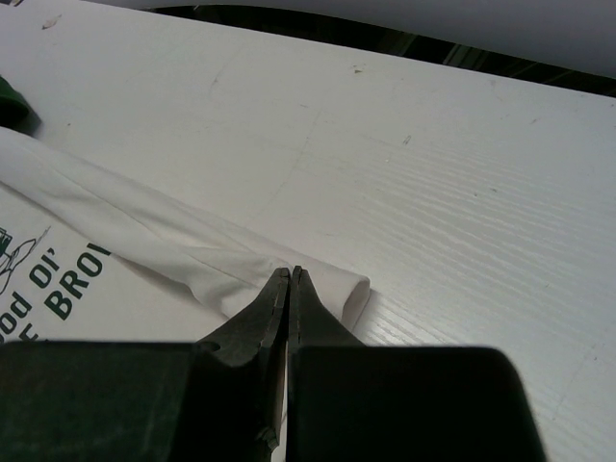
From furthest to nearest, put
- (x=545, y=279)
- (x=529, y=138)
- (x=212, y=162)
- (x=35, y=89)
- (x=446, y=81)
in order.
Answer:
(x=35, y=89), (x=212, y=162), (x=446, y=81), (x=529, y=138), (x=545, y=279)

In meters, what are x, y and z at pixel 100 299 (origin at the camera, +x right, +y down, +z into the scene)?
(-0.147, 0.044, 0.264)

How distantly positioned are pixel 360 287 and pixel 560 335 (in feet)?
0.302

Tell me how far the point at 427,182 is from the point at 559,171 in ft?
0.226

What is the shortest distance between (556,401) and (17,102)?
21.10 inches

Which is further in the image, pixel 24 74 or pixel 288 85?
pixel 24 74

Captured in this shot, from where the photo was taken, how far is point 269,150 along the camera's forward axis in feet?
0.915

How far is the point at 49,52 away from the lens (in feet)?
1.613

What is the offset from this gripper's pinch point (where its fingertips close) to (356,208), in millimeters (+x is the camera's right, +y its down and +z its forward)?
(36, -34, 83)

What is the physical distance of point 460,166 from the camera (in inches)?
8.76

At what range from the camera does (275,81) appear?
0.314m

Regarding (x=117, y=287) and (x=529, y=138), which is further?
(x=117, y=287)

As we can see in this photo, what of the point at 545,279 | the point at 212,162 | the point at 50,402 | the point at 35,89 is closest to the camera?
the point at 50,402

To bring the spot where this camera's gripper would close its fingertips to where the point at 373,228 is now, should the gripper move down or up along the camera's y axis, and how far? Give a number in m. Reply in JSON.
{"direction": "up", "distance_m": 0.021}

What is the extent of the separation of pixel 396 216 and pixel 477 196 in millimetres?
46

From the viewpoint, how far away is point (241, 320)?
93mm

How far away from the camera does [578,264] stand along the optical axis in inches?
7.06

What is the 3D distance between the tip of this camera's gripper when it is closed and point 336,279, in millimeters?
37

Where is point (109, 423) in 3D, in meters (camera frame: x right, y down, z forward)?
(-0.016, 0.015, 0.029)

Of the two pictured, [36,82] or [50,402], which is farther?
[36,82]

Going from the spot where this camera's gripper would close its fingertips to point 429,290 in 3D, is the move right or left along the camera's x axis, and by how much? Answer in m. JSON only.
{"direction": "right", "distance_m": 0.069}

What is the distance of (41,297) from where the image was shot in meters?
0.284

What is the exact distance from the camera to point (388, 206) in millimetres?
226

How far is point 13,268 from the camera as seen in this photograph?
30.9 cm

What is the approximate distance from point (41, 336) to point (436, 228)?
27.9cm

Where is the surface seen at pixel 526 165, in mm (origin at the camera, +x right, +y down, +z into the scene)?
(122, -40, 210)

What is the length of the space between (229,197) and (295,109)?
0.087 metres
